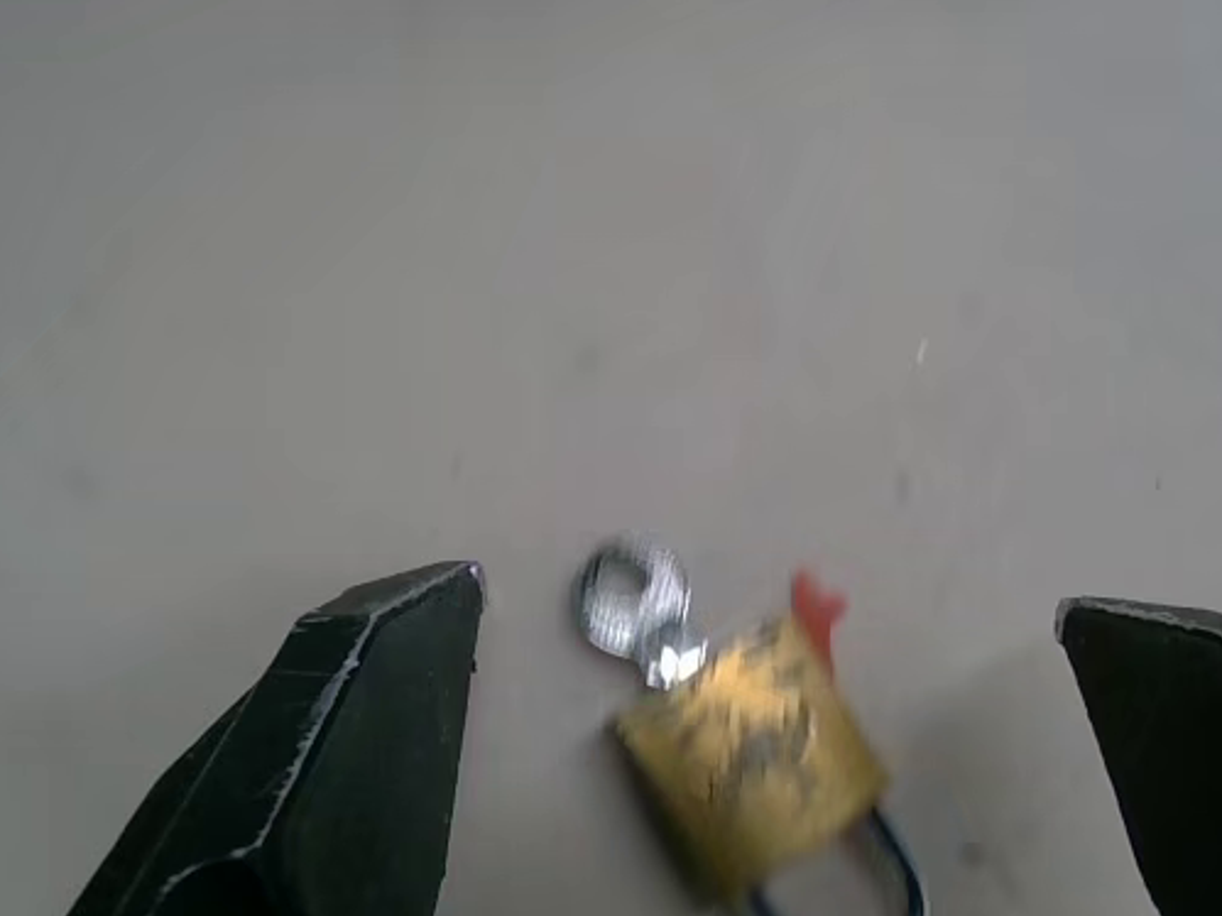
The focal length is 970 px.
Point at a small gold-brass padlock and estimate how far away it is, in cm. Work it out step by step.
Location: (757, 765)
Edges: (700, 671), (809, 852)
Span in the image = √((809 − 700)² + (852 − 671)²) = 211 px
Physical span ≈ 2.2 cm
Distance from the camera = focal length × physical span / span in the image = 970 × 2.2 / 211 = 10.1 cm
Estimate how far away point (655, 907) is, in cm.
10.4
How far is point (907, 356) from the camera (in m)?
0.134
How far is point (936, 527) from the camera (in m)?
0.126
